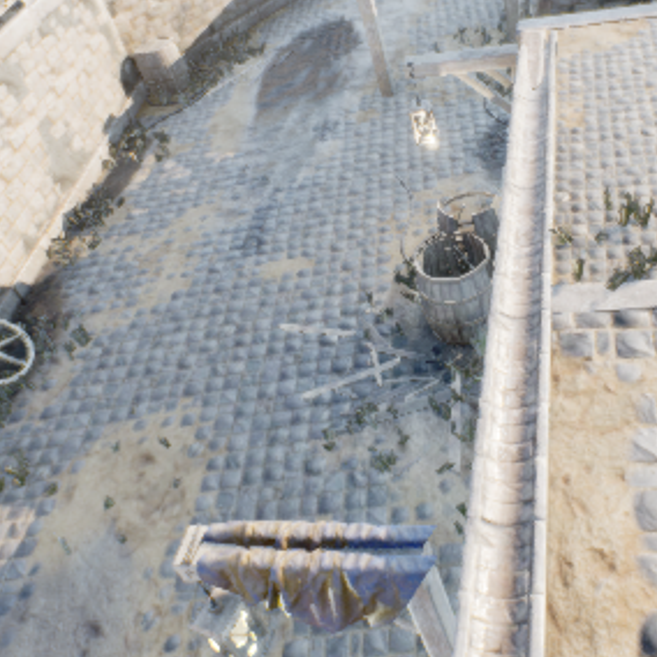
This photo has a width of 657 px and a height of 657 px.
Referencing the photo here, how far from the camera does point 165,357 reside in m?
10.9

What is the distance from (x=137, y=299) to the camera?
12.1 metres

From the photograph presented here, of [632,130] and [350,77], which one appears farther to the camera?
[350,77]

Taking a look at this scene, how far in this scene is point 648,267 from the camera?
4831 mm

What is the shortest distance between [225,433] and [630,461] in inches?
248

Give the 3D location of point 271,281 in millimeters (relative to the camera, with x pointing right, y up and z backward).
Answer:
(-773, 783, -11459)

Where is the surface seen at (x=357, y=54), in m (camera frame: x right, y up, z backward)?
(0.73, 6.45, -16.71)

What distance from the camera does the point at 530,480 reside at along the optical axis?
399 centimetres

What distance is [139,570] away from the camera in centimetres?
857

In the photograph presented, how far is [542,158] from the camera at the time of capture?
603cm

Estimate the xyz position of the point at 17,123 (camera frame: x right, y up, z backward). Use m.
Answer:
(-5.25, 3.63, -13.35)

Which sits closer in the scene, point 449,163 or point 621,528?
point 621,528

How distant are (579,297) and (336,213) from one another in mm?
7752

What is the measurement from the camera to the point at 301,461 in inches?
350

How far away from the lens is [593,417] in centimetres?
420

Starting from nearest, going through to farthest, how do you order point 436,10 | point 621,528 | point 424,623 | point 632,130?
point 621,528, point 424,623, point 632,130, point 436,10

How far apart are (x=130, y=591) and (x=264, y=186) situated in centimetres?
737

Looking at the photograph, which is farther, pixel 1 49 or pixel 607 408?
pixel 1 49

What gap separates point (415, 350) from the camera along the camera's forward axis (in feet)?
31.4

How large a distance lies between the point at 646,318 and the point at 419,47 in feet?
43.3

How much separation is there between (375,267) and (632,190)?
571 cm

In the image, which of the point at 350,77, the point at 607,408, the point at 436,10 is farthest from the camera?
the point at 436,10

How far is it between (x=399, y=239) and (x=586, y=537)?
26.1 feet
